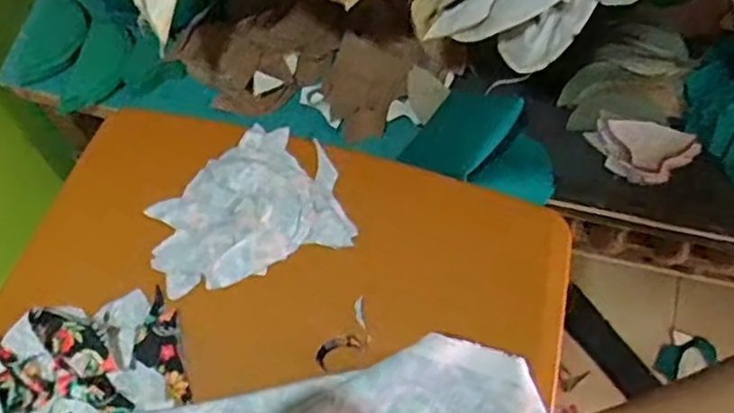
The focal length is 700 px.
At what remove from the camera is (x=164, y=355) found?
58.9cm

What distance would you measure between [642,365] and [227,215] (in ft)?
3.036

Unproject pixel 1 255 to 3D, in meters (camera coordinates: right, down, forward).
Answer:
(-0.508, 0.068, 0.979)

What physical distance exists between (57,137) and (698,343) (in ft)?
3.639

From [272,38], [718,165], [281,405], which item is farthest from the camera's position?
[272,38]

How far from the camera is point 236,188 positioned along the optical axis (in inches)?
25.83

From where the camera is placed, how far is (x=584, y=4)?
1.880ft

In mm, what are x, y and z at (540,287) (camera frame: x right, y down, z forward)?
(165, 77, 670)

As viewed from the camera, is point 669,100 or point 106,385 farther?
point 669,100

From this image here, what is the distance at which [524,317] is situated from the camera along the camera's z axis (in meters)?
0.676

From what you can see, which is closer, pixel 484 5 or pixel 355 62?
pixel 484 5

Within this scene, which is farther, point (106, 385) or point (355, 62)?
point (355, 62)

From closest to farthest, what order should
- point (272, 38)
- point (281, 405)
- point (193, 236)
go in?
point (281, 405) → point (193, 236) → point (272, 38)

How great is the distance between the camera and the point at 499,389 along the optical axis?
55.5 centimetres

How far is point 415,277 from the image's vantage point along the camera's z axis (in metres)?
0.678

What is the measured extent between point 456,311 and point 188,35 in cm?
45.0

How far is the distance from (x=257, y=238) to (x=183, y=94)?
0.932 feet

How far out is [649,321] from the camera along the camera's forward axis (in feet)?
4.158

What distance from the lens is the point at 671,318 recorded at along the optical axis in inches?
49.67

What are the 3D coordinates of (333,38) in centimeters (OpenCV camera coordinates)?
(-4.0, -20.0, 84.0)

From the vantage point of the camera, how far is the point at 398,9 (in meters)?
0.838

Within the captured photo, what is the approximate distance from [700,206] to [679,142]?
0.072 m

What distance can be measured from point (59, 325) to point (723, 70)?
2.348 feet
